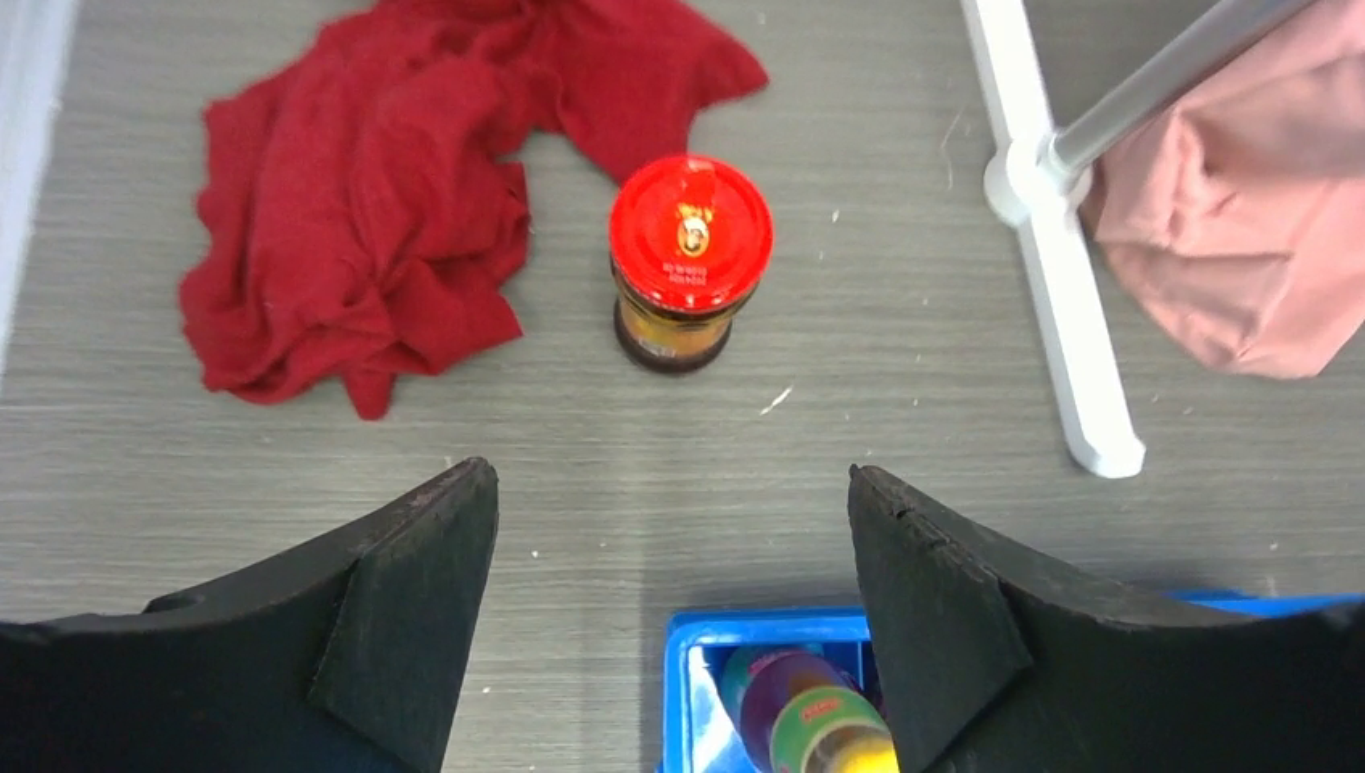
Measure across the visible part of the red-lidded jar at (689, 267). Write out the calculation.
Actual size ≈ 6.2 cm
Edge pixels: (609, 227), (749, 297)
Size in pixels = √((749 - 609)² + (297 - 227)²) = 157 px
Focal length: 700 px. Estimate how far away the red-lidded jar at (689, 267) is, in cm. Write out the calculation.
Depth = focal length × actual size / size in pixels = 700 × 6.2 / 157 = 27.6 cm
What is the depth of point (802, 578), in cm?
38.5
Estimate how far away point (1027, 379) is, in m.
0.419
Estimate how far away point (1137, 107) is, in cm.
33.5
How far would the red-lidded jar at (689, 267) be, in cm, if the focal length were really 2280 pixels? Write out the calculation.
Depth = focal length × actual size / size in pixels = 2280 × 6.2 / 157 = 90.0 cm
